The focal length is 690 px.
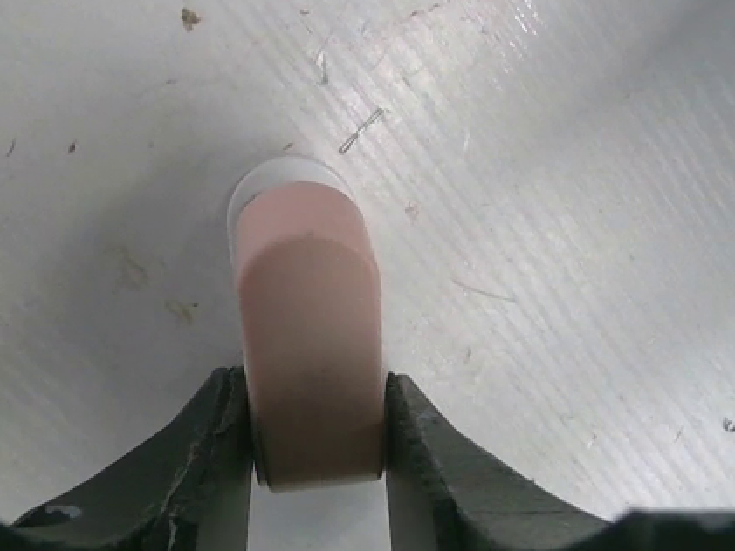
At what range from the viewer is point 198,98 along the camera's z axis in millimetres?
140

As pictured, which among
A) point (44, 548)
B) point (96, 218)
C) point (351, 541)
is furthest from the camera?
point (351, 541)

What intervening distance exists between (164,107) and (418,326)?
7.2cm

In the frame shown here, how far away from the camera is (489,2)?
5.81 inches

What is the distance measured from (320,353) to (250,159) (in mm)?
54

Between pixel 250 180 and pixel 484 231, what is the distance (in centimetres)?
5.3

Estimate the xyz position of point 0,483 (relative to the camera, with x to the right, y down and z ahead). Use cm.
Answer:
(-8.2, 4.6, 14.5)

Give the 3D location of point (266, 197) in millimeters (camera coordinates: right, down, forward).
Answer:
(-16, -12, 106)

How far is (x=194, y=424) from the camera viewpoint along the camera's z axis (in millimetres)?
107

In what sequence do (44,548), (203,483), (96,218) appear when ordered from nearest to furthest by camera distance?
(44,548) → (203,483) → (96,218)

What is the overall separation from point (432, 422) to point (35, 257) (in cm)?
8.9

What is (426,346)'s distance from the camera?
0.157 m

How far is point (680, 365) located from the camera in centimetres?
16.9

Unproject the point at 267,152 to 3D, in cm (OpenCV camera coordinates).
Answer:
(-2.1, -2.6, 14.4)

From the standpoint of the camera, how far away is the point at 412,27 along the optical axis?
0.477 ft

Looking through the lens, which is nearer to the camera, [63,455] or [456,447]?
[456,447]

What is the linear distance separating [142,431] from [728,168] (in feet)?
0.480

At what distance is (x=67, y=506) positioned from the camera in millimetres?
74

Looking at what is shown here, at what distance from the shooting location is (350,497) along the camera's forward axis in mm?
159

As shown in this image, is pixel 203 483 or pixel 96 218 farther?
pixel 96 218

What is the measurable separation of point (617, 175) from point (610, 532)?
130 mm

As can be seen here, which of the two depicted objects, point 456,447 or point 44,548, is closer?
point 44,548

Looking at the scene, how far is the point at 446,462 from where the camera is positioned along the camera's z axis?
94 millimetres
